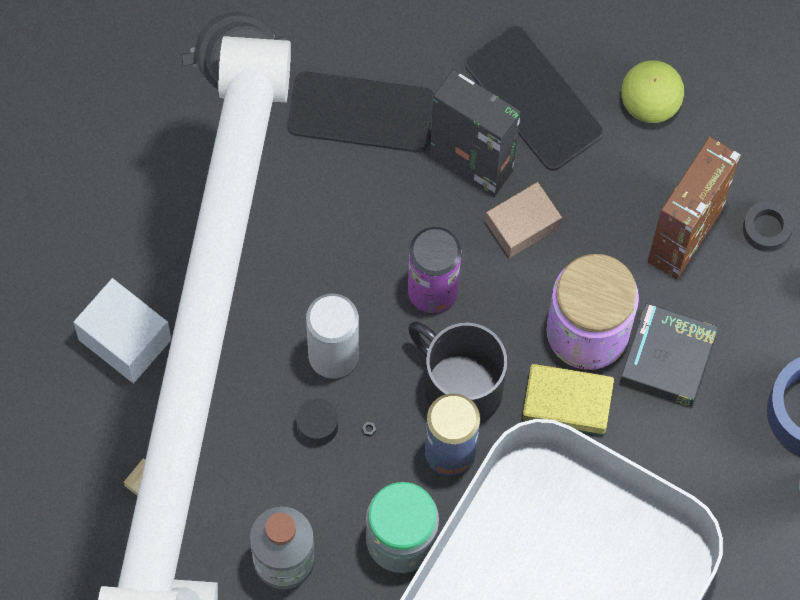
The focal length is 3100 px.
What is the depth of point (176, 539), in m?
2.560
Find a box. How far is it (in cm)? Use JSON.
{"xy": [668, 355], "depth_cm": 324.7}
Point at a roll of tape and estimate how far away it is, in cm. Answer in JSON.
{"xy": [767, 241], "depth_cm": 329.6}
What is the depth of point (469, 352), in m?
3.264
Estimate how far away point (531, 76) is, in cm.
336.3
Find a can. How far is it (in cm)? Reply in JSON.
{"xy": [434, 269], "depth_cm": 316.1}
